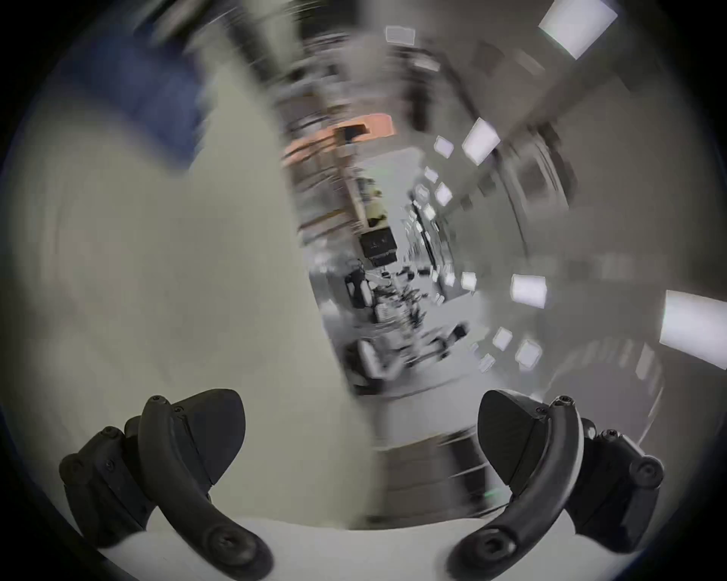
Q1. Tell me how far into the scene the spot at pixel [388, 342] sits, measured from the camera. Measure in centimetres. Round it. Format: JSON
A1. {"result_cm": 506}

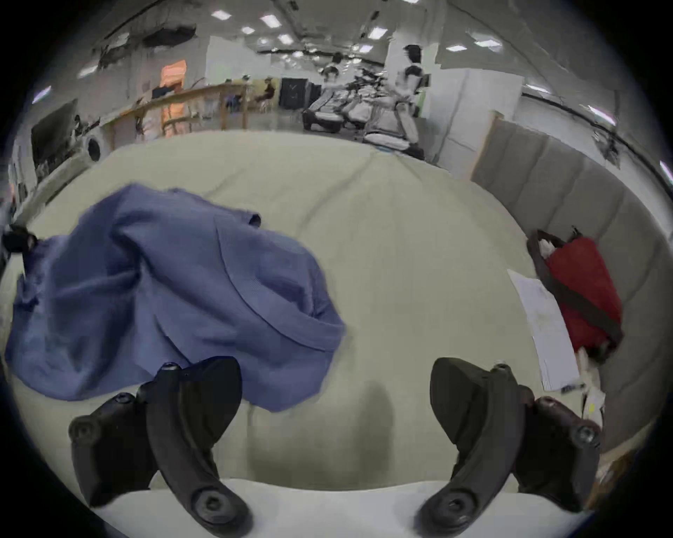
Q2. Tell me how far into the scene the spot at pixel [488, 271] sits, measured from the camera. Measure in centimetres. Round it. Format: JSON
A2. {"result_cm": 24}

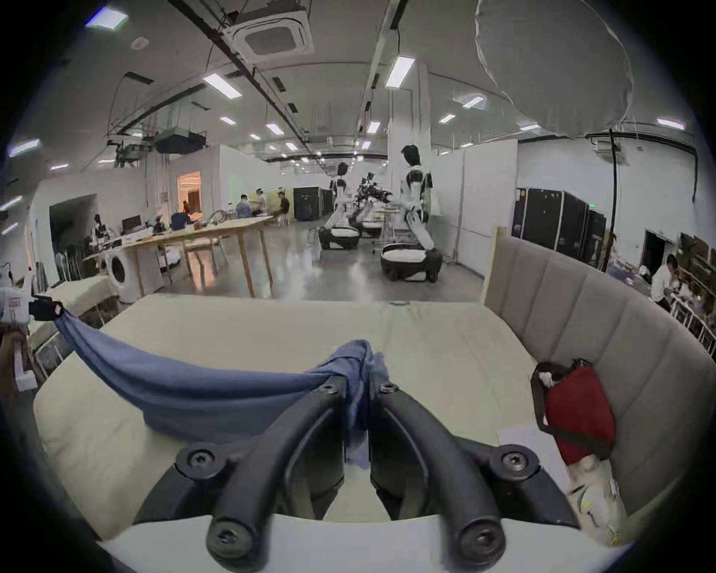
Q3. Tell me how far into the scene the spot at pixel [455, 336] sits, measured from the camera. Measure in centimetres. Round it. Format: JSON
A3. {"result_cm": 68}

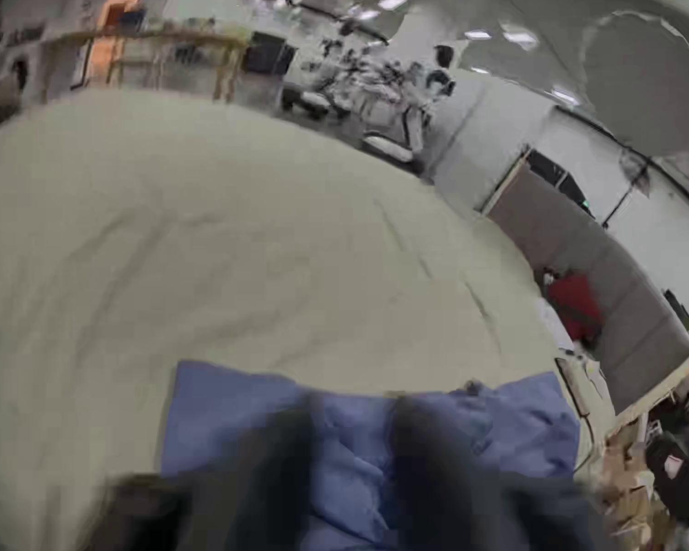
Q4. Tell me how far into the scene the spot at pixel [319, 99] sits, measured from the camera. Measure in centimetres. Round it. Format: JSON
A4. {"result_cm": 298}

